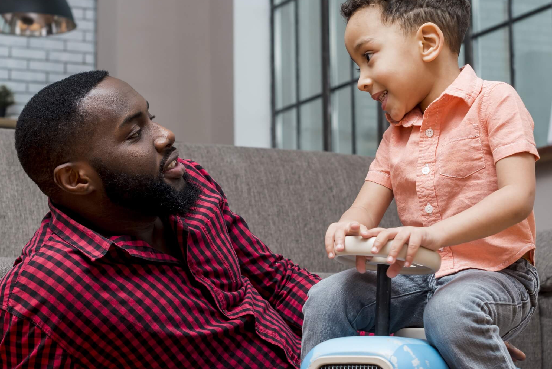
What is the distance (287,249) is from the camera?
225 centimetres

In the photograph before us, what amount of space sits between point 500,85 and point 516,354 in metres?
0.43

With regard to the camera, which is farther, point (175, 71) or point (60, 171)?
point (175, 71)

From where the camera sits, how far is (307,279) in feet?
5.29

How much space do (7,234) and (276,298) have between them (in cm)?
79

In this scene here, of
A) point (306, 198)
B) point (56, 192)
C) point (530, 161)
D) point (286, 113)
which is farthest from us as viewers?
point (286, 113)

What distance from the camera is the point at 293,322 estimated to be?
5.13 feet

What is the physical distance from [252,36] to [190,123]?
729mm

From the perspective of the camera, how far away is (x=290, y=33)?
535cm

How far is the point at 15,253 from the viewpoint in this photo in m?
1.99

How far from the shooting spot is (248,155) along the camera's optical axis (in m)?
2.37

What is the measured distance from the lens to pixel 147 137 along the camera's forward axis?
53.0 inches

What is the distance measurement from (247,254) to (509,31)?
2.39m

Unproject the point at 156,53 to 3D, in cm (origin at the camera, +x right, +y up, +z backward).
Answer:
(-81, 89, -544)

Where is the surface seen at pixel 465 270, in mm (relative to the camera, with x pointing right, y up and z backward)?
(284, -129, -1198)

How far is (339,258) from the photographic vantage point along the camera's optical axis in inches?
43.9

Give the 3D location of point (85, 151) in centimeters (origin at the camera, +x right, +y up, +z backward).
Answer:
(-31, 5, -131)

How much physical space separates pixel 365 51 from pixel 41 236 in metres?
0.60

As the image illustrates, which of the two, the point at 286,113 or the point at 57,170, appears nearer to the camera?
the point at 57,170

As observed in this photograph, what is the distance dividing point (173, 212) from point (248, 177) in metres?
0.97

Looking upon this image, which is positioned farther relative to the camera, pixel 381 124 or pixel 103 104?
pixel 381 124

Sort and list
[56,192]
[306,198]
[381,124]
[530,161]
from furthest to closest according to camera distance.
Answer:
[381,124] → [306,198] → [56,192] → [530,161]

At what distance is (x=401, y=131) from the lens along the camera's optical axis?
1313mm
